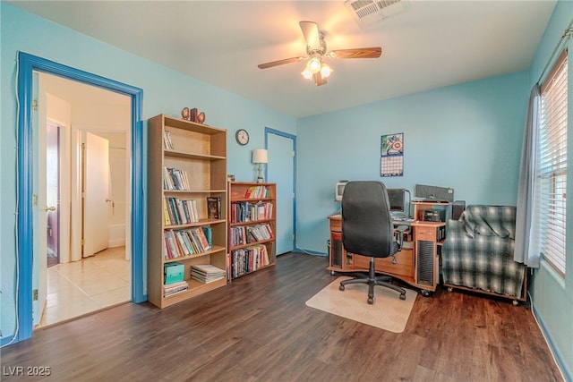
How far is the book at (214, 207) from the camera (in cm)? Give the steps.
Edge pixels: (214, 196), (215, 219)
Physical size ≈ 27.3 cm
Size in pixels = sqrt((215 - 214)^2 + (219 - 196)^2) = 23 px
Focal length ≈ 250 px
Depth = focal length * physical size / size in pixels = 250 * 27.3 / 23 = 296.7 cm
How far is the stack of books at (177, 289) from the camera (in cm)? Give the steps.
Edge pixels: (163, 291), (188, 286)
Physical size ≈ 25.1 cm
Size in pixels = sqrt((188 - 163)^2 + (291 - 286)^2) = 25 px
Depth = focal length * physical size / size in pixels = 250 * 25.1 / 25 = 251.0 cm
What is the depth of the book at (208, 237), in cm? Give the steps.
Edge pixels: (204, 226), (211, 248)
Physical size ≈ 26.0 cm
Size in pixels = sqrt((211 - 204)^2 + (248 - 226)^2) = 23 px
Depth = focal length * physical size / size in pixels = 250 * 26.0 / 23 = 282.6 cm
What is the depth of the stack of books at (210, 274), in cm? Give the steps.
Edge pixels: (190, 274), (226, 274)
Physical size ≈ 40.1 cm
Size in pixels = 226 - 190 = 36 px
Depth = focal length * physical size / size in pixels = 250 * 40.1 / 36 = 278.5 cm
